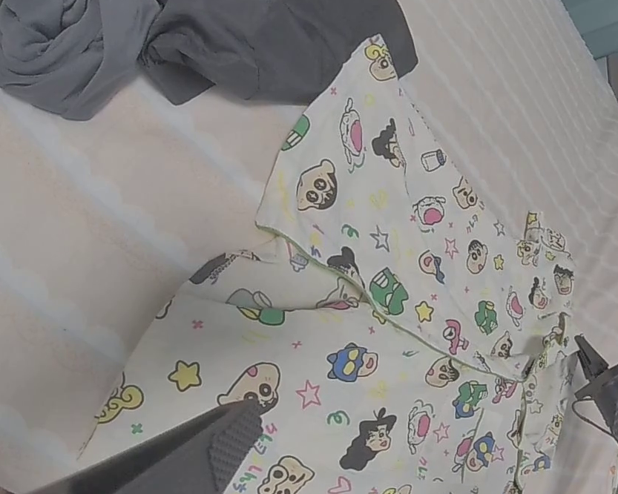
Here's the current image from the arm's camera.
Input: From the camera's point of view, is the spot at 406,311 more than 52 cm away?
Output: nope
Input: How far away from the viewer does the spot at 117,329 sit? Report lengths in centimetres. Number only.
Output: 25.3
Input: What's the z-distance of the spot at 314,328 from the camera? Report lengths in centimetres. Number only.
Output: 32.0
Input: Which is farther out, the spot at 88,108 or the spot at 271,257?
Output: spot at 271,257
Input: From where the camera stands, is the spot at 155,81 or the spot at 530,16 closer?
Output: spot at 155,81
